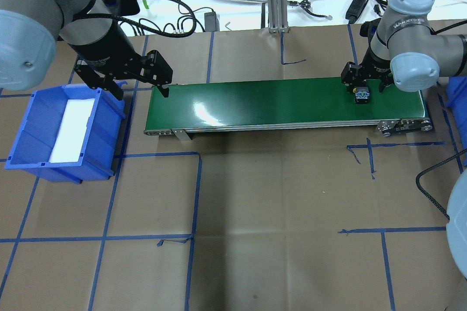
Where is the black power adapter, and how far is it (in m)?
(212, 22), 1.208 m
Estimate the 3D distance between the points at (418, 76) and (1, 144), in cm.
118.3
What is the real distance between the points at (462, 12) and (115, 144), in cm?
132.5
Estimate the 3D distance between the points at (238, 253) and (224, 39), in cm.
73.2
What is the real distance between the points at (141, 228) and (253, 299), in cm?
34.8
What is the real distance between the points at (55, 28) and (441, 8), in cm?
129.6
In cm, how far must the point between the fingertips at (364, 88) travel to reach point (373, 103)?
5.1
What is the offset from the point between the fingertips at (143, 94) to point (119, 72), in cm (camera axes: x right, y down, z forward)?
-0.7, -2.1, -7.8
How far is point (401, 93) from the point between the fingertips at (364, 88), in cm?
11.2
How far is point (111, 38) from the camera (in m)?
0.438
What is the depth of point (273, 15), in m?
0.998
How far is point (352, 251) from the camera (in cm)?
76.1
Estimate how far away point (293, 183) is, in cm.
83.8
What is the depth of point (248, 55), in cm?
104.1
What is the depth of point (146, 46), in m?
1.088
